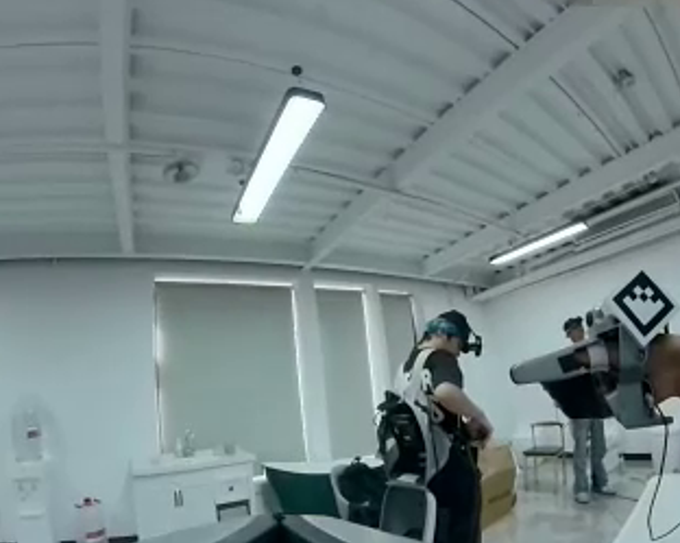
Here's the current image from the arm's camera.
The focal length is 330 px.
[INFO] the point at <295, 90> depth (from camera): 157 centimeters
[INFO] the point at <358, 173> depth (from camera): 286 centimeters
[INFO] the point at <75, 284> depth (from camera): 268 centimeters
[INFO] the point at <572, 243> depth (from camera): 470 centimeters
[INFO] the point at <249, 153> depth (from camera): 233 centimeters
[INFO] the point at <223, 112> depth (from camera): 196 centimeters
